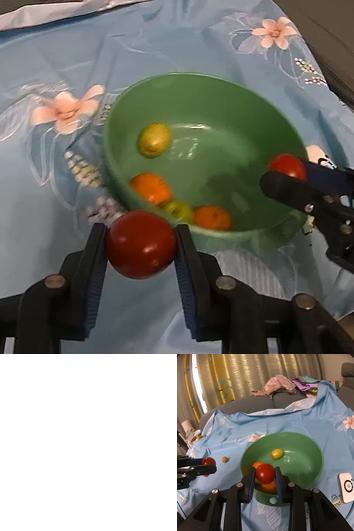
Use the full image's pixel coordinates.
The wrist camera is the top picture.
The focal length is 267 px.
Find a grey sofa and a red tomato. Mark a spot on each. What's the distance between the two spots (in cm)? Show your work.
Grey sofa: pixel (339, 25), depth ~ 50.7 cm
Red tomato: pixel (141, 244), depth ~ 10.1 cm
Offset across the image ~ 67.5 cm
Depth offset = 50.7 - 10.1 = 40.6 cm
Distance = sqrt(offset across the image**2 + depth offset**2) = sqrt(67.5**2 + 40.6**2) = 78.8 cm
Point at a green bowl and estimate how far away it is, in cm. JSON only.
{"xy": [213, 90], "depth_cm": 30.9}
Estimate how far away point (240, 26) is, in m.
0.581
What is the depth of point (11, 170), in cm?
27.7
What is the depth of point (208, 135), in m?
0.334
